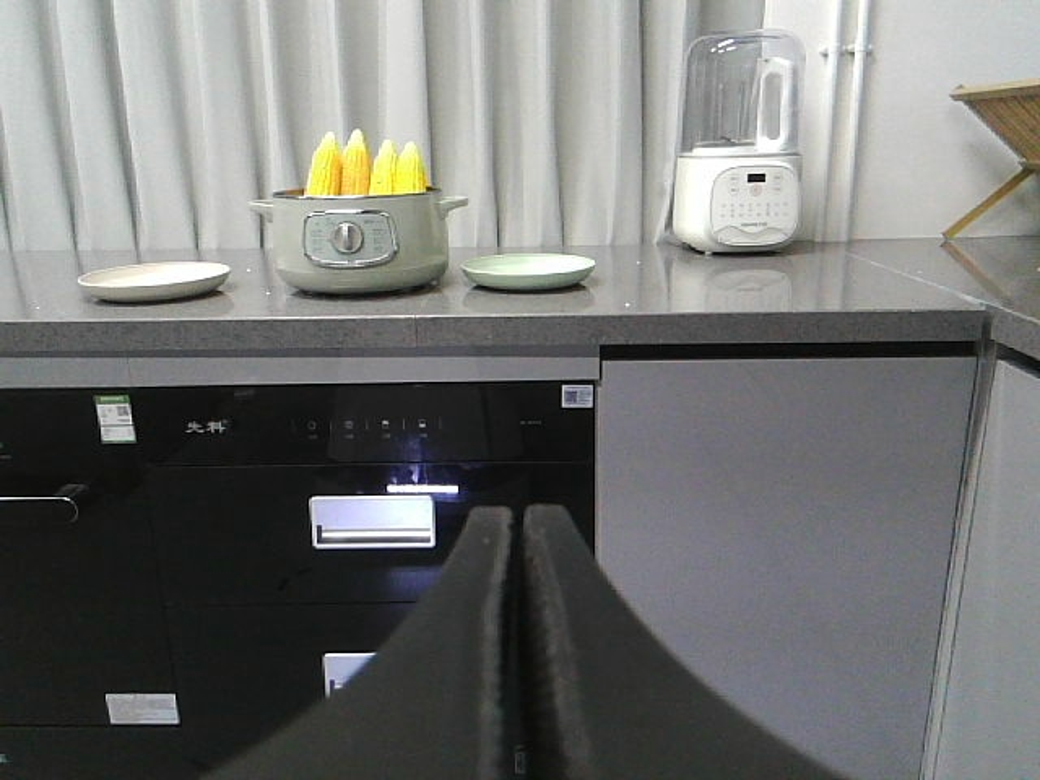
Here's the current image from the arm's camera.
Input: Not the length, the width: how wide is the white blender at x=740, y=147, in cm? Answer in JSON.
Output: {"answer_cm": 21.5}
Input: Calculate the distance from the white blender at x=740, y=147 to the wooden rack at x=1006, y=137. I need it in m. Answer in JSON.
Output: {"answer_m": 0.433}
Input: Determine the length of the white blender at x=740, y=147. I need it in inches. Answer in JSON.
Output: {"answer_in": 14.9}
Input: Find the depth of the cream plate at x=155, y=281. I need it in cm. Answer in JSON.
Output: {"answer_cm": 116.7}
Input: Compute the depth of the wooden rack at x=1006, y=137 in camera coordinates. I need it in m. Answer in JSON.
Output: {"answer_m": 1.349}
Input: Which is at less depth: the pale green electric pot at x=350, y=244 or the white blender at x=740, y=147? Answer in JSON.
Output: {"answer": "pale green electric pot"}
